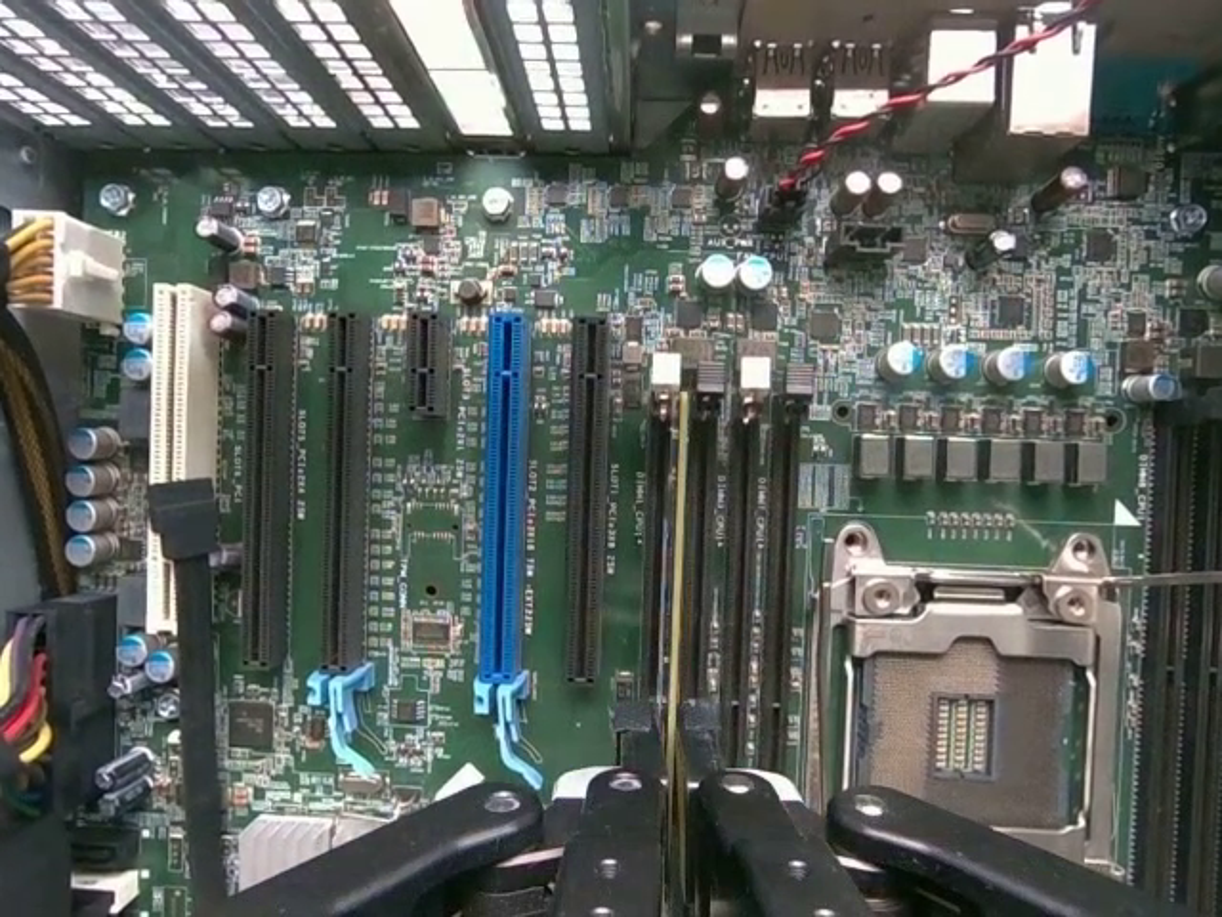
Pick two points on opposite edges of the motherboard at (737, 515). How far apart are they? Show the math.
Physical size ≈ 27.0 cm
Edges: (77, 538), (1149, 502)
Size in pixels = √((1149 − 77)² + (538 − 502)²) = 1073 px
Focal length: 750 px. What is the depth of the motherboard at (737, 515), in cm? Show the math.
Distance from the camera = focal length × physical size / size in pixels = 750 × 27.0 / 1073 = 18.9 cm
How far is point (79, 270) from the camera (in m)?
0.175
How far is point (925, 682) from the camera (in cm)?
18.5
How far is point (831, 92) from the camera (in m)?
0.173
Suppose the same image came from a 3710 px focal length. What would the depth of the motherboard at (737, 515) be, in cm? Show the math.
Distance from the camera = focal length × physical size / size in pixels = 3710 × 27.0 / 1073 = 93.4 cm
